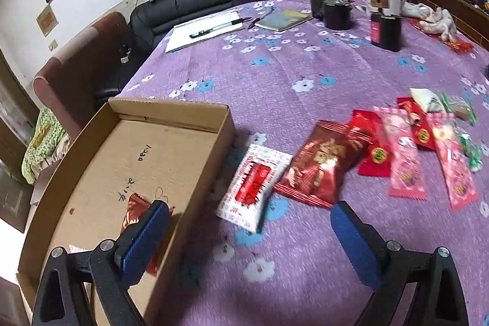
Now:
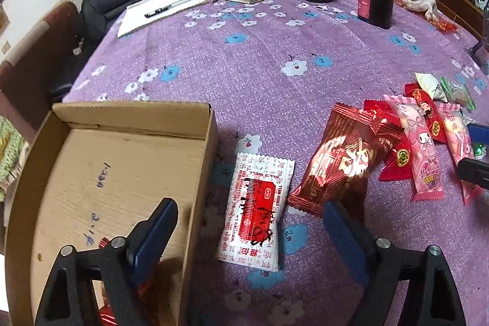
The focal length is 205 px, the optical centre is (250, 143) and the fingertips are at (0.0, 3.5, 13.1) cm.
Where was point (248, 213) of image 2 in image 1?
[245, 184]
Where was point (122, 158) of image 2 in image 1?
[160, 143]
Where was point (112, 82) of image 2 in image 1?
[159, 88]
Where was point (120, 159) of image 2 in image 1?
[159, 143]
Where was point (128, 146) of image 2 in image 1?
[167, 134]
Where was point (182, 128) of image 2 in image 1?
[207, 123]
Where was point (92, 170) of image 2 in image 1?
[135, 149]
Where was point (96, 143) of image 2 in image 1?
[141, 131]
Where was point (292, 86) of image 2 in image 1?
[297, 100]
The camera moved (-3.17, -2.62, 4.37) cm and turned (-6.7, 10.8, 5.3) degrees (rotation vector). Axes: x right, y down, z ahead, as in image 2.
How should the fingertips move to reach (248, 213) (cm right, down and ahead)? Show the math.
Same point in image 1: (245, 184)
Lens distortion: small
Corrected for the turn = (245, 184) rotated by (6.7, -10.8, -5.3) degrees = (209, 162)
Shift in y = 162 - 213 = -51 px
Pixels from centre = 162 - 143 = 19 px
Depth = (focal length * move down - pixels from centre * move ahead) / shift = (205 * (-2.62) - 19 * 4.37) / (-51) = (-537.1 - 83.03) / (-51) = -620.13 / (-51) = 12.2 cm
Right of the camera: about -0.1 cm
Down from the camera: about 4.4 cm
Offset = (right, down, depth) - fingertips = (-0.1, 4.4, 12.2) - (0.0, 3.5, 13.1) = (-0.1, 0.9, -0.9) cm
If I closed now, would that point be between the fingertips? yes
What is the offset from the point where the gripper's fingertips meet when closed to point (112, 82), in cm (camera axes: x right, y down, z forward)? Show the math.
Same point in image 1: (159, 88)
Lens distortion: too large to triangulate
Estimated depth: about 21.0 cm
Right of the camera: about -17.6 cm
Down from the camera: about -7.8 cm
Offset = (right, down, depth) - fingertips = (-17.6, -7.8, 21.0) - (0.0, 3.5, 13.1) = (-17.6, -11.3, 7.9) cm
If I closed now, would that point be between the fingertips? no
